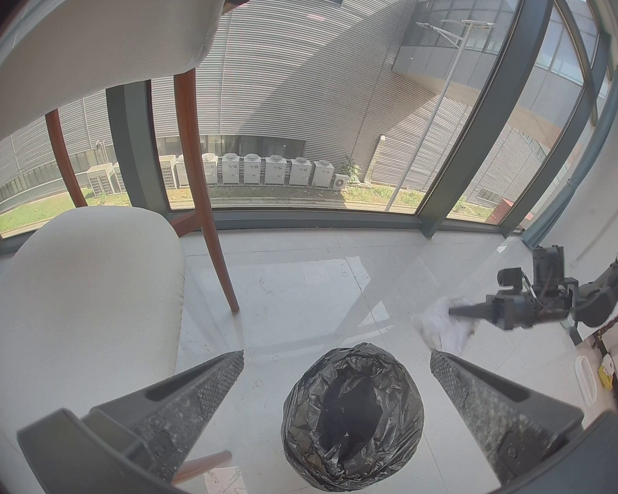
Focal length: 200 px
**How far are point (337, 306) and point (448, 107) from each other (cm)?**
around 108.8 centimeters

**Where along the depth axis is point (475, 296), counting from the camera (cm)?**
around 86.0 centimeters

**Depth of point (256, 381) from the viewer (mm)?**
around 472 millimeters

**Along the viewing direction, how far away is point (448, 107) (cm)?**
around 72.1 centimeters

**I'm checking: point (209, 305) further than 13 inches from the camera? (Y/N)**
Y

